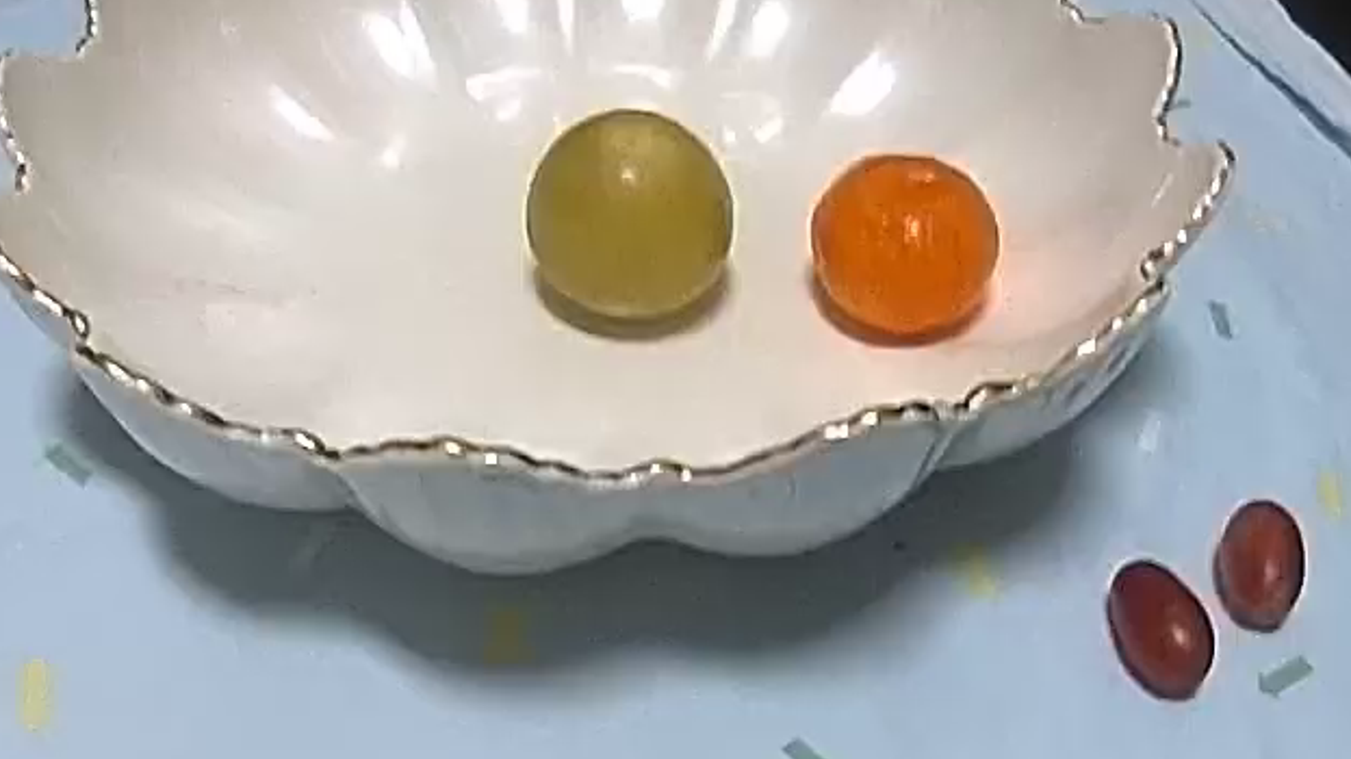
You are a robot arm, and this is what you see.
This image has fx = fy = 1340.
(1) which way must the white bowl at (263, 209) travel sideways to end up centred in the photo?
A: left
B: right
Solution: B
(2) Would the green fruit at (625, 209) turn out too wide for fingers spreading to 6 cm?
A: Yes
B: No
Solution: B
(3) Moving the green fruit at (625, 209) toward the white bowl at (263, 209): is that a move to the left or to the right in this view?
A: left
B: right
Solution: A
